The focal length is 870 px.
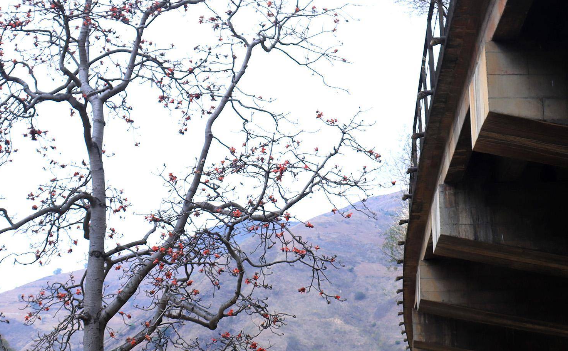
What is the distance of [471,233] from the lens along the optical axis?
14.8 m

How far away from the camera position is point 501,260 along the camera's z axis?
1537cm

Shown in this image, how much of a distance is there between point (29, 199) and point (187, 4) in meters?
3.25

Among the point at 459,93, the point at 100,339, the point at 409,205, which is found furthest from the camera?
the point at 409,205

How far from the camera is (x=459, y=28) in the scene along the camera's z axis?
10390mm

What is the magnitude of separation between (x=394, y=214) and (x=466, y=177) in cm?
581

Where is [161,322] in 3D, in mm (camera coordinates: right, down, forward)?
(-1376, 1647, 9730)

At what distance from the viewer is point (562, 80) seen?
10.1 m

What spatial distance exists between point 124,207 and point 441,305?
11110 millimetres

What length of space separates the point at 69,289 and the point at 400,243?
442 inches

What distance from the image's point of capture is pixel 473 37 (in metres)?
10.6

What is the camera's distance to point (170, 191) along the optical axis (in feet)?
33.8

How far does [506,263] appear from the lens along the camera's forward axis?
612 inches

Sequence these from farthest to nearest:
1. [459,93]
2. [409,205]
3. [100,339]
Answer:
[409,205] → [459,93] → [100,339]

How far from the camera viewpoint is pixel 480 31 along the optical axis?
10.4 metres

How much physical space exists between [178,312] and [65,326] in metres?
1.29

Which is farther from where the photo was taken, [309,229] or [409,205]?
[409,205]

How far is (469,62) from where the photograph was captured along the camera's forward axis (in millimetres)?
11197

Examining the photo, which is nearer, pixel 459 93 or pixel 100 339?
pixel 100 339

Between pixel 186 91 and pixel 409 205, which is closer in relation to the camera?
pixel 186 91

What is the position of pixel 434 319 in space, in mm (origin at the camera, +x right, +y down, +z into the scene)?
(4384, 4214, 25359)

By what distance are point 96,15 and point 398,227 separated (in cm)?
2809

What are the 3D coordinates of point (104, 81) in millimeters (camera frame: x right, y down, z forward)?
(-2262, -1170, 11068)
